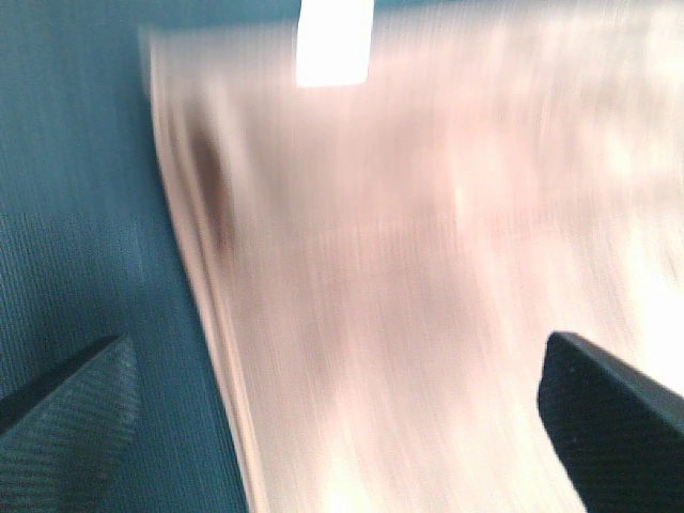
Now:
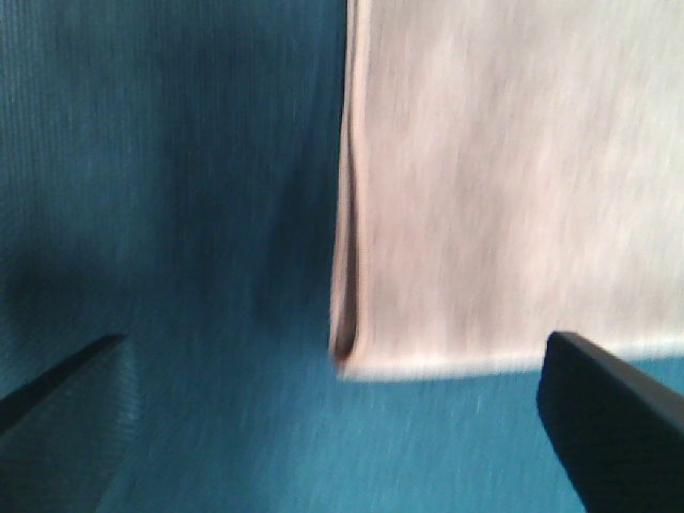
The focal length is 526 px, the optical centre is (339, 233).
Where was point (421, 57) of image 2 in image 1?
[305, 460]
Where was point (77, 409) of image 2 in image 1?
on the gripper
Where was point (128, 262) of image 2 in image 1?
out of view
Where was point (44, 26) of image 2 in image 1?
out of view
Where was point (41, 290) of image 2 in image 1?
out of view
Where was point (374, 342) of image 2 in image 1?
out of view
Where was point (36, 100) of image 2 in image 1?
out of view
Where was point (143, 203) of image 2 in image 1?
out of view
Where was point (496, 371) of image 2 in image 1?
out of view
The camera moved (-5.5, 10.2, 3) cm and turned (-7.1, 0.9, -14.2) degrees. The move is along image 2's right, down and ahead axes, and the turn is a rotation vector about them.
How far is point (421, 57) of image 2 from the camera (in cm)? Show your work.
In image 1: (305, 460)
Lens distortion: small
Corrected for the turn = (305, 460) rotated by (7.1, -0.9, 14.2) degrees = (254, 372)
Shift in y = 372 - 57 = 315 px
Pixels from centre = 372 - 233 = 139 px
Depth = (focal length * move down - pixels from centre * move ahead) / shift = (526 * 10.2 - 139 * 3) / 315 = (5365.2 - 417) / 315 = 4948.2 / 315 = 15.7 cm
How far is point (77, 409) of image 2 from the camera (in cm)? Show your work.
In image 1: it moves with the camera, so can't triangulate
Depth by eye ≈ 9.4 cm
